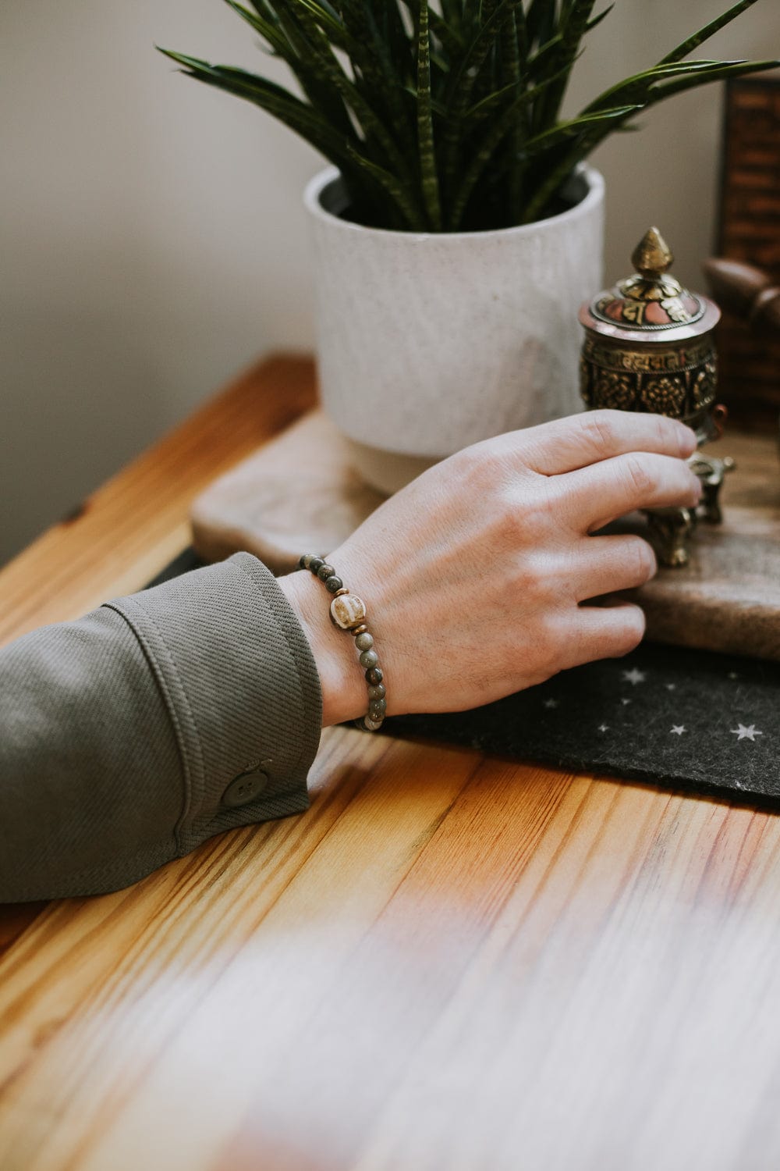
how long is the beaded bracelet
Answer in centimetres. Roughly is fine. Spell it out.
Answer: Seven centimetres
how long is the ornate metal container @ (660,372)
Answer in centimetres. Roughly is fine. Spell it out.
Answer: Thirteen centimetres
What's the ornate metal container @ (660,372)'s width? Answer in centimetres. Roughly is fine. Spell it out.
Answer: Six centimetres
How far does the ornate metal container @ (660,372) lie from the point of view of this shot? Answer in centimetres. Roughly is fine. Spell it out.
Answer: Sixty-five centimetres
